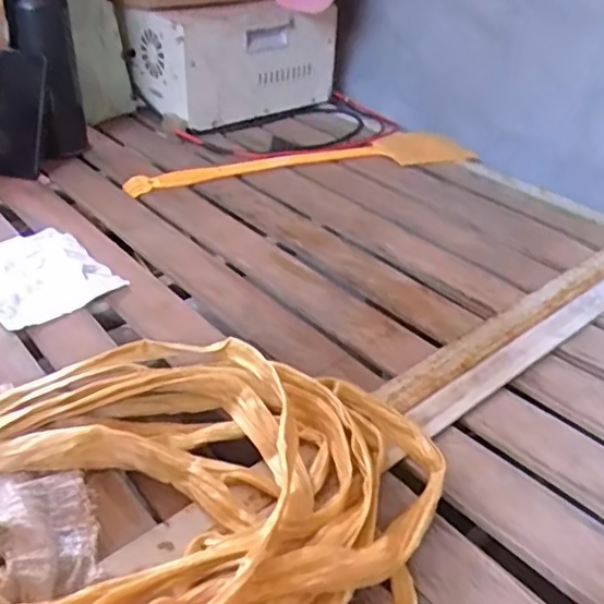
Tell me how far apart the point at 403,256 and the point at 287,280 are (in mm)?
138

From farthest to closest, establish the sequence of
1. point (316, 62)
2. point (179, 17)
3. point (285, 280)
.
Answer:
1. point (316, 62)
2. point (179, 17)
3. point (285, 280)

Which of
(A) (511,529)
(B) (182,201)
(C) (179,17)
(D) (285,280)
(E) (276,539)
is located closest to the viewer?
(E) (276,539)

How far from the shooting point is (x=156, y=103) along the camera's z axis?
1005 millimetres

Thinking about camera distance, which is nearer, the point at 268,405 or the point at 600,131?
the point at 268,405

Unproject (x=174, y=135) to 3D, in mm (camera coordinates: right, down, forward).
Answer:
(-198, -259, 985)

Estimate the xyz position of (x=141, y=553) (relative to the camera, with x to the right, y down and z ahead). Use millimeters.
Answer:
(-105, 163, 419)

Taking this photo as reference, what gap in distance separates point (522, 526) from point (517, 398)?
139 millimetres

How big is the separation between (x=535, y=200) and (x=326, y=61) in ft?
1.47

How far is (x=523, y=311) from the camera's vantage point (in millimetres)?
658

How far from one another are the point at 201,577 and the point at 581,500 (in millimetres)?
277

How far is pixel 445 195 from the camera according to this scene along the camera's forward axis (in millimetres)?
843

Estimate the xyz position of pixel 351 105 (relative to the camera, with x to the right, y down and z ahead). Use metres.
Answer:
(0.088, -0.351, 1.137)

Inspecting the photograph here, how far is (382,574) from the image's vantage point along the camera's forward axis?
387mm

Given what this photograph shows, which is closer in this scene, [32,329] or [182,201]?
[32,329]

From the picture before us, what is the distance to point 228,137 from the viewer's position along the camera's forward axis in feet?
3.27

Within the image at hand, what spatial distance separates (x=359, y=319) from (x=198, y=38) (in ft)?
1.81

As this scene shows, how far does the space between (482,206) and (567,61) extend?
0.30m

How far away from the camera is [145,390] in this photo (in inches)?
20.44

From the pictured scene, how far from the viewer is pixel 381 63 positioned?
1.15 meters

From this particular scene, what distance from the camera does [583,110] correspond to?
0.95 meters

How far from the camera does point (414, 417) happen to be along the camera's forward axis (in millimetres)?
529

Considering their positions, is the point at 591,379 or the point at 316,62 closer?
the point at 591,379
